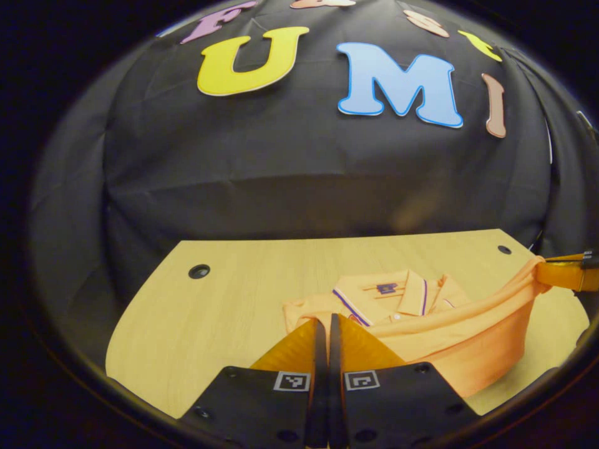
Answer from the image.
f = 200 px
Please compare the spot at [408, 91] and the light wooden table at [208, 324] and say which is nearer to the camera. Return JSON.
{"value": "light wooden table at [208, 324]"}
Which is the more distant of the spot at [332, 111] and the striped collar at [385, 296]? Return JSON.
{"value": "spot at [332, 111]"}
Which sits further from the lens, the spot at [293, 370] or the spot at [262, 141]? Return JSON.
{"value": "spot at [262, 141]"}
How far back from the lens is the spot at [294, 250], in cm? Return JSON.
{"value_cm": 49.1}
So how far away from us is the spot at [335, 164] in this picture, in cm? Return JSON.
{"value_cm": 45.9}
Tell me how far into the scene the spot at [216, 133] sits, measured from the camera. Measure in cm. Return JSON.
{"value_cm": 46.8}
